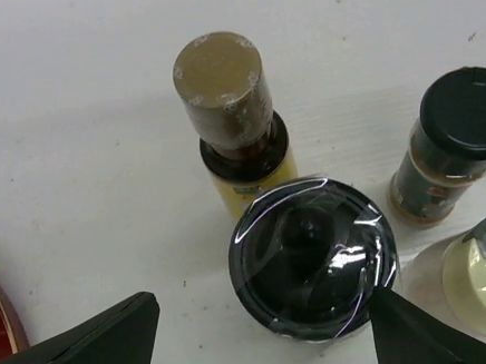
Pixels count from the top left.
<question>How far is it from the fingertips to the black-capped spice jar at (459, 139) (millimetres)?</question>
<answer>98</answer>
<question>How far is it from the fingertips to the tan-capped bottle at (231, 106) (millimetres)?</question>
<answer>64</answer>
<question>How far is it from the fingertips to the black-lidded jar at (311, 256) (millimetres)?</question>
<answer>24</answer>
